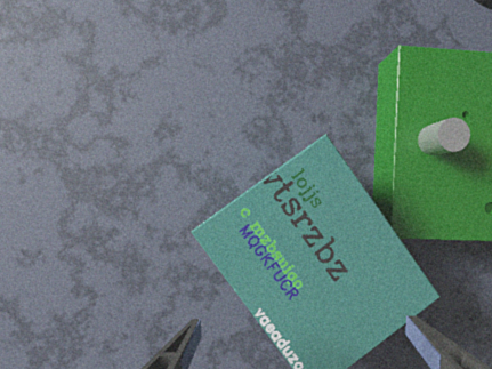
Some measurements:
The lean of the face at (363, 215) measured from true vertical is 90 degrees.
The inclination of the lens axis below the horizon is 89 degrees.
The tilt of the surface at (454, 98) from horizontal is 0 degrees.
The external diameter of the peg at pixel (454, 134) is 2.2 cm.
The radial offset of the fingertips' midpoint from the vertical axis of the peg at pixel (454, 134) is 14.8 cm.
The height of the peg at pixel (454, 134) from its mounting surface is 2.5 cm.
